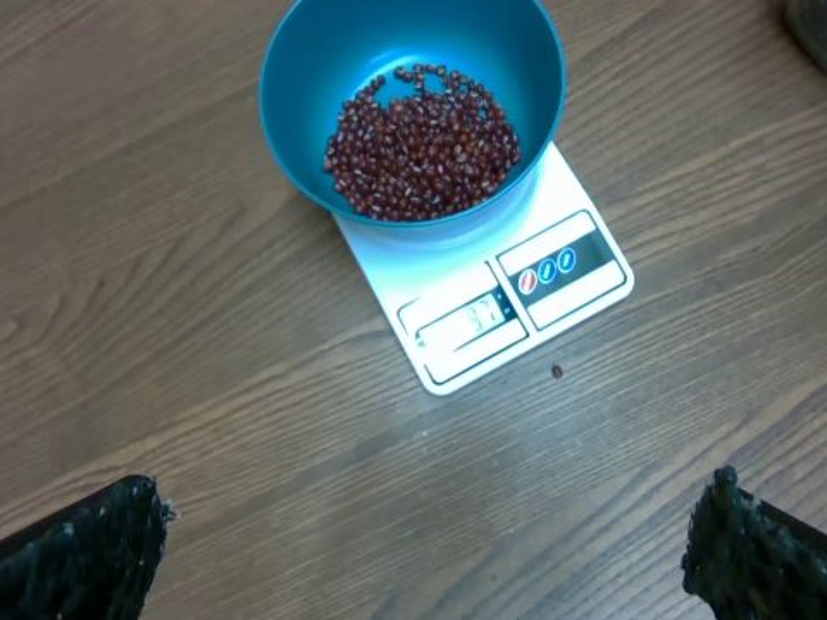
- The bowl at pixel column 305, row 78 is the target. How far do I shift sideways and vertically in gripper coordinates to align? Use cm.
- left 8.1 centimetres, then up 5.0 centimetres
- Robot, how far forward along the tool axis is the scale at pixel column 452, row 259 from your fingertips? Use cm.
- 27.0 centimetres
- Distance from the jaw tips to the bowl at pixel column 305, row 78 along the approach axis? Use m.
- 0.300 metres
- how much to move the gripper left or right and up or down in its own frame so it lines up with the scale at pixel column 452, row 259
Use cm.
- right 1.0 centimetres, then down 5.7 centimetres
